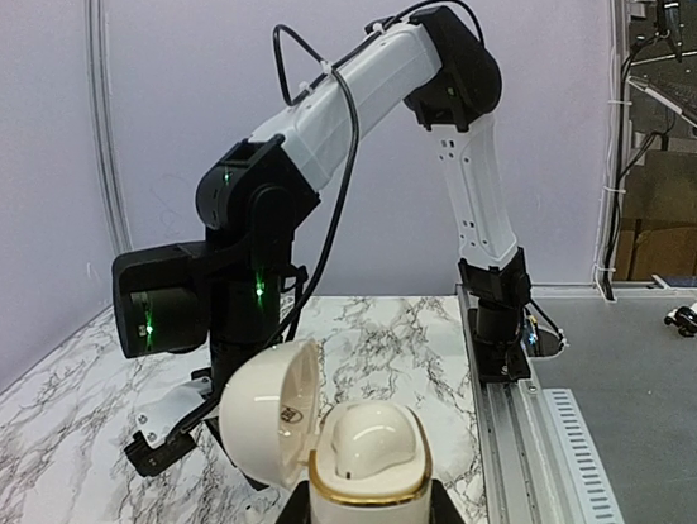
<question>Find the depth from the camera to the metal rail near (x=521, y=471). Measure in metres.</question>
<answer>Estimated at 0.361 m.</answer>
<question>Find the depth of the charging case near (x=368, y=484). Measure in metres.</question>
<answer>Estimated at 0.065 m.</answer>
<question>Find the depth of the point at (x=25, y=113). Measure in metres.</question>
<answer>Estimated at 0.594 m.</answer>
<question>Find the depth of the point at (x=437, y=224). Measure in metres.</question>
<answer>Estimated at 0.767 m.</answer>
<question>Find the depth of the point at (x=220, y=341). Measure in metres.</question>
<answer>Estimated at 0.300 m.</answer>
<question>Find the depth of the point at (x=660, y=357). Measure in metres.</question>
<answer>Estimated at 0.498 m.</answer>
